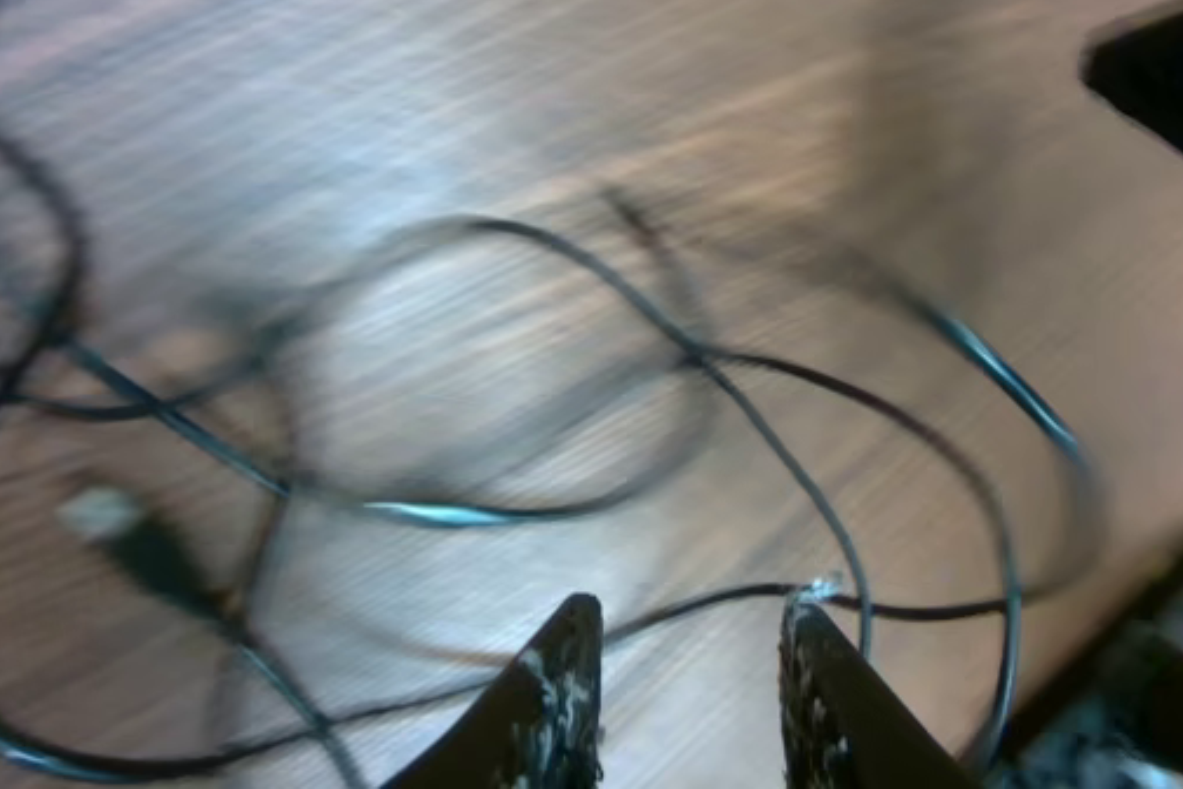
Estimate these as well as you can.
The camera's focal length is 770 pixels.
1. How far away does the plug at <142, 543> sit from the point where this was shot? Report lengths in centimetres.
23.1 centimetres from the camera.
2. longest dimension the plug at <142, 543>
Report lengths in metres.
close to 0.055 metres
